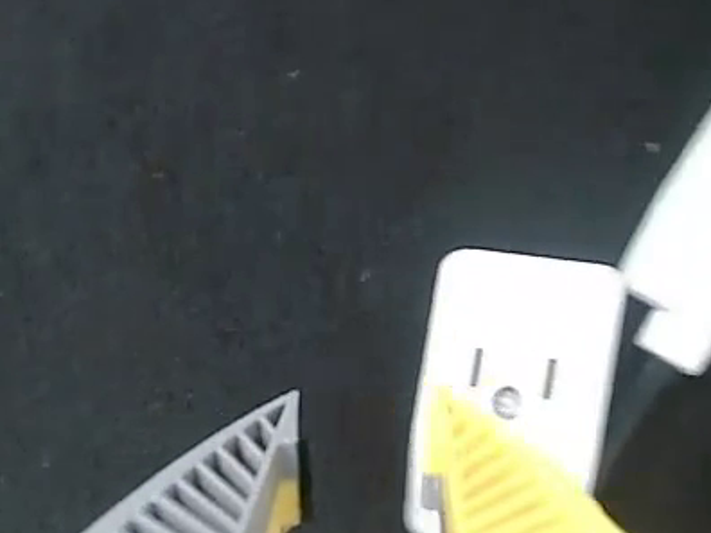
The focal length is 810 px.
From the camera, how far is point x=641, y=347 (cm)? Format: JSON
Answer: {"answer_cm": 15}
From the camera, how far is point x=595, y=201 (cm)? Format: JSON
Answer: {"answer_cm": 16}
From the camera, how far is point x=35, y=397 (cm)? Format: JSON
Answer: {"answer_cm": 16}
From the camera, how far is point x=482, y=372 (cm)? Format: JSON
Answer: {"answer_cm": 14}
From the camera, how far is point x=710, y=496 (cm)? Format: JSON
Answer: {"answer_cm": 15}
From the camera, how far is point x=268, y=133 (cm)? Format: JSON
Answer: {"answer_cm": 17}
